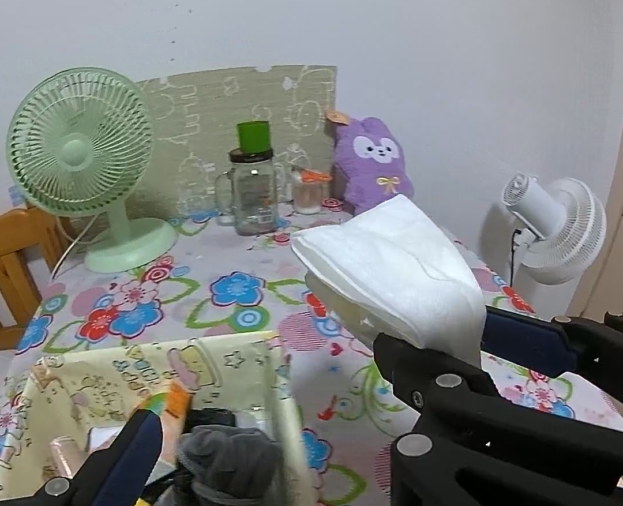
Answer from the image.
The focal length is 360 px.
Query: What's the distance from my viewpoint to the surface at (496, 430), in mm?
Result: 59 mm
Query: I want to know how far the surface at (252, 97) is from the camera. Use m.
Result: 0.623 m
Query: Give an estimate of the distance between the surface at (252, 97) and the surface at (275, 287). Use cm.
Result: 38.4 cm
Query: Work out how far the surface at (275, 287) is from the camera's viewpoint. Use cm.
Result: 46.2 cm
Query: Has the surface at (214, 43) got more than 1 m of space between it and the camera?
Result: No
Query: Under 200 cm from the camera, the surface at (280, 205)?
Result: Yes
